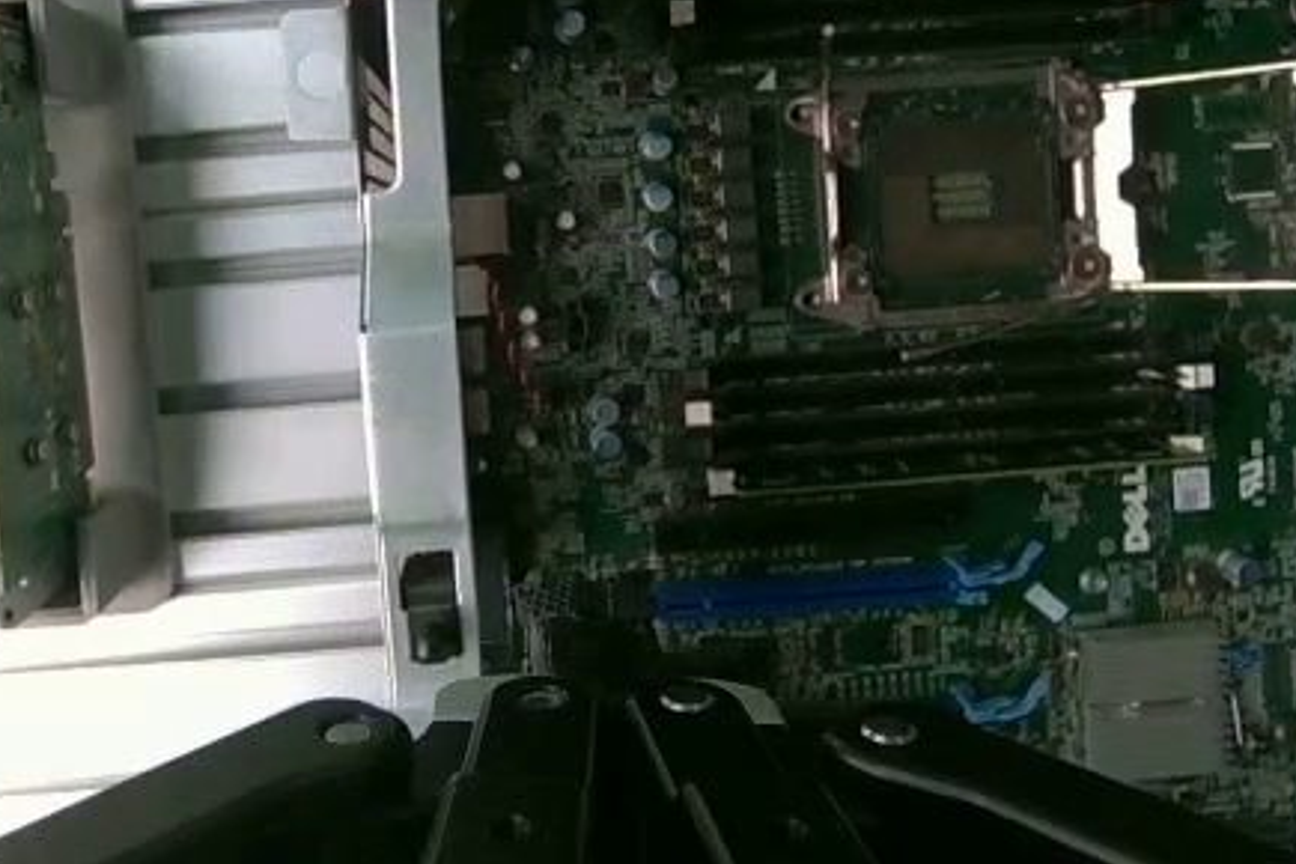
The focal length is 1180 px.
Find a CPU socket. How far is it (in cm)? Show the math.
Pixel: (954, 174)
Opposite edges: (824, 204), (1092, 189)
Apparent size = sqrt((1092 - 824)^2 + (204 - 189)^2) = 268 px
Actual size ≈ 8.2 cm
Distance = focal length * actual size / apparent size = 1180 * 8.2 / 268 = 36.1 cm
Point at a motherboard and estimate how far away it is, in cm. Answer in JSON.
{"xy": [939, 269], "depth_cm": 35.4}
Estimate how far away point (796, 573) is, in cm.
35.6
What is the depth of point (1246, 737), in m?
0.362
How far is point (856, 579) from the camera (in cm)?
35.6
